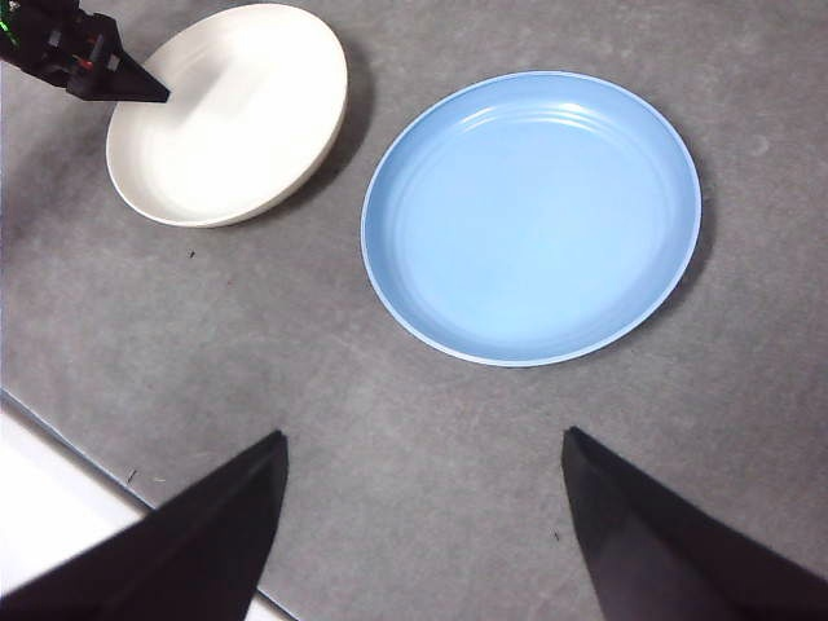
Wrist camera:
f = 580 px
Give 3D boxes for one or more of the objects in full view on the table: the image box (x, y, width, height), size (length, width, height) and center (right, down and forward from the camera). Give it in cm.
1. blue plate: [362, 71, 339, 295], [19.5, 19.3, 2.3], [6.7, -5.9, 36.3] cm

